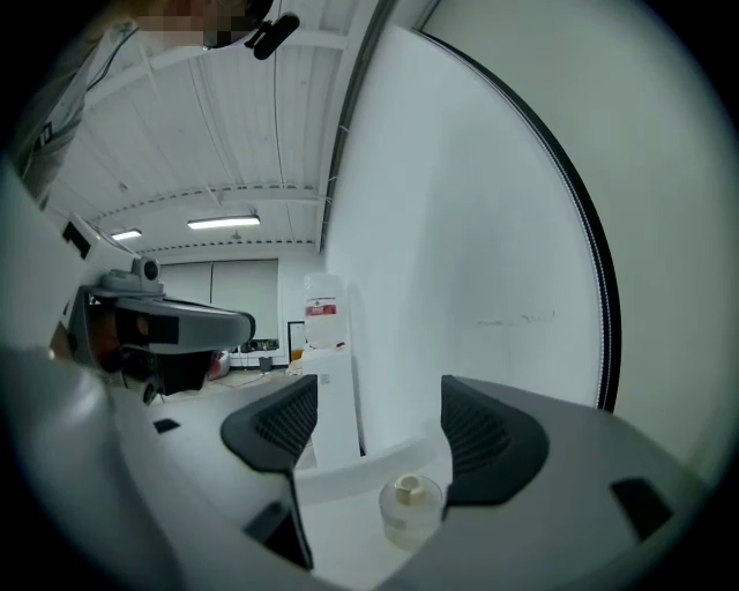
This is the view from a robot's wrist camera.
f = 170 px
Does the spot at pixel column 508, row 272 fall at a range of less than 30 cm from the camera? -> Yes.
Range to the spot at pixel column 267, row 285? -> Around 388 cm.
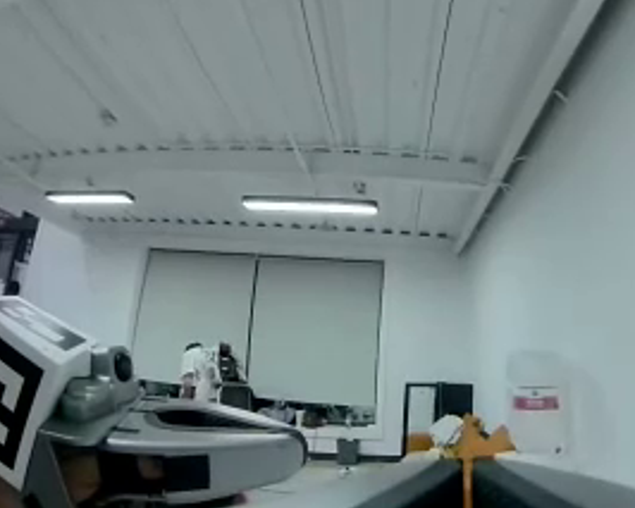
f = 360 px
Does the spot at pixel column 547, row 120 fall at a range of less than 120 cm from the camera? -> No.
Range to the spot at pixel column 366, row 361? -> Around 466 cm.
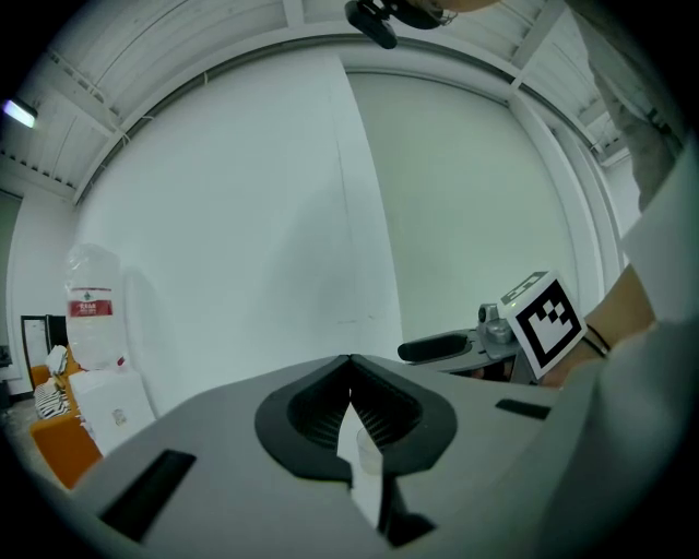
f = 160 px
Does the spot at pixel column 347, row 186 fall at a range of less than 20 cm from the camera? -> No.
Range to the spot at pixel column 283, row 332? -> Around 38 cm.
